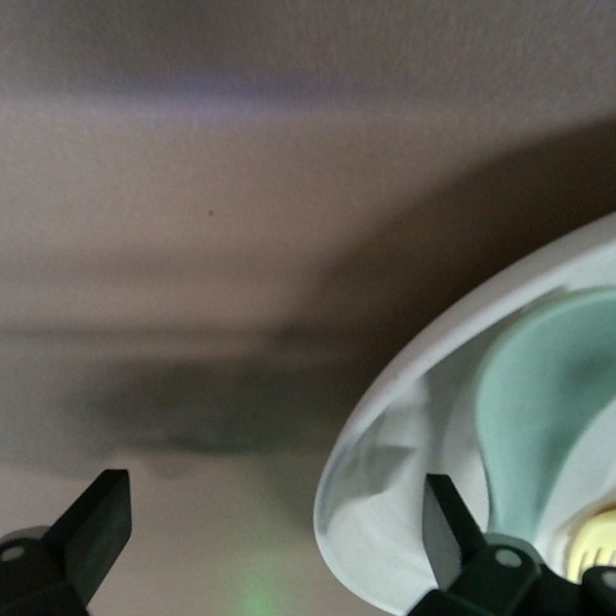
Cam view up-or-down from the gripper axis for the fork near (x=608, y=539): down
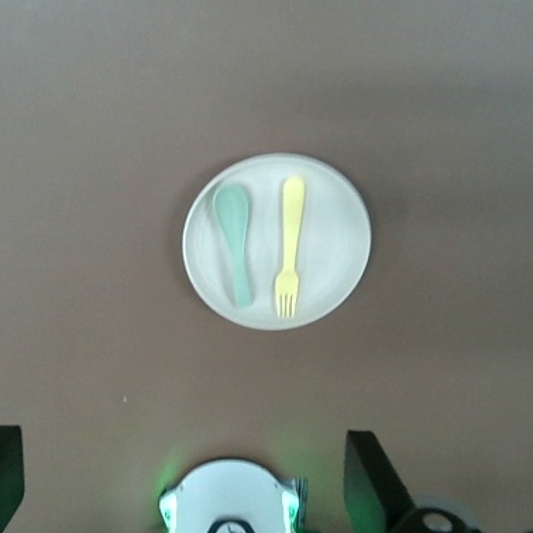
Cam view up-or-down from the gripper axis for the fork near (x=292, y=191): up
